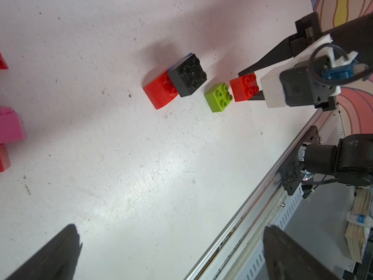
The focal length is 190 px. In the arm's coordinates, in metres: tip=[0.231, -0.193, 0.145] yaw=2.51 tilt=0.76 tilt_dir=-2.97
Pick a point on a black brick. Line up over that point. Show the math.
Black brick: pixel (186, 75)
Where the gripper would land: (101, 184)
Offset right in the picture ≈ 0.075 m
Offset up in the picture ≈ 0.112 m
Picture right, in the arm's axes = (cos(yaw), sin(yaw)) = (cos(2.51), sin(2.51)) = (-0.807, 0.590)
Picture up, in the arm's axes = (-sin(yaw), cos(yaw)) = (-0.590, -0.807)
Move = offset right × picture right + offset up × picture up = 0.075 × (-0.807, 0.590) + 0.112 × (-0.590, -0.807) = (-0.127, -0.046) m
Goal = tip + move = (0.231, -0.193) + (-0.127, -0.046) = (0.104, -0.239) m
Length of the move = √((-0.127)² + (-0.046)²) = 0.135 m
Lined up to begin with (within 0.02 m)? 0.135 ≥ 0.02, so no
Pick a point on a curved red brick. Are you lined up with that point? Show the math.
Curved red brick: pixel (158, 93)
Where the gripper would land: (101, 184)
Offset right in the picture ≈ 0.061 m
Offset up in the picture ≈ 0.098 m
Picture right, in the arm's axes = (cos(yaw), sin(yaw)) = (cos(2.51), sin(2.51)) = (-0.807, 0.590)
Picture up, in the arm's axes = (-sin(yaw), cos(yaw)) = (-0.590, -0.807)
Move = offset right × picture right + offset up × picture up = 0.061 × (-0.807, 0.590) + 0.098 × (-0.590, -0.807) = (-0.107, -0.043) m
Goal = tip + move = (0.231, -0.193) + (-0.107, -0.043) = (0.124, -0.236) m
Length of the move = √((-0.107)² + (-0.043)²) = 0.115 m
Lined up (within 0.02 m)? 0.115 ≥ 0.02, so no
